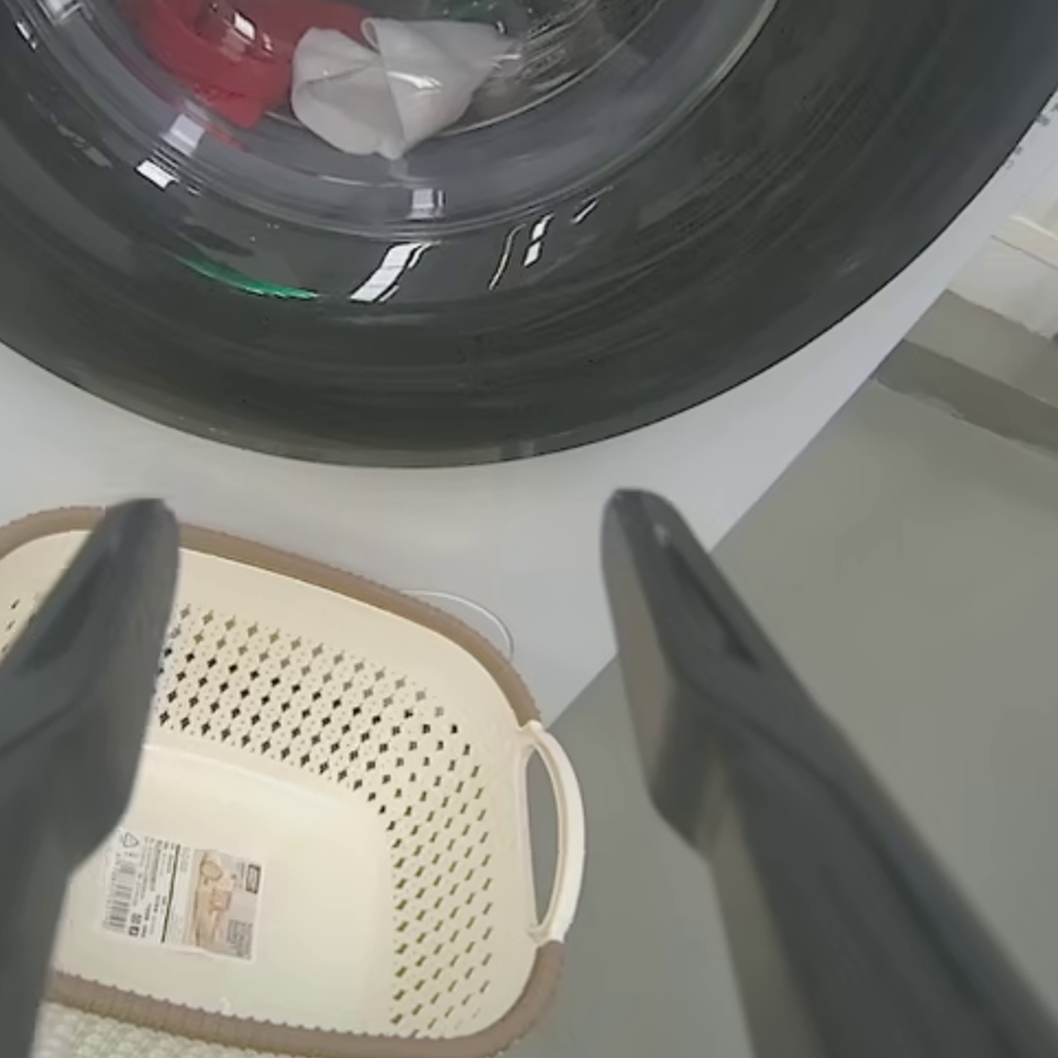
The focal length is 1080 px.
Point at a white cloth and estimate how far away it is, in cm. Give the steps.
Position in the image: (380, 86)
Endpoints: (293, 85), (475, 90)
Apparent span = √((475 − 293)² + (90 − 85)²) = 182 px
Real span ≈ 8.8 cm
Depth = focal length × real span / apparent span = 1080 × 8.8 / 182 = 52.2 cm
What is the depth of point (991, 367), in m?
1.529
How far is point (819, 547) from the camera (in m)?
1.106
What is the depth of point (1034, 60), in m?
0.365
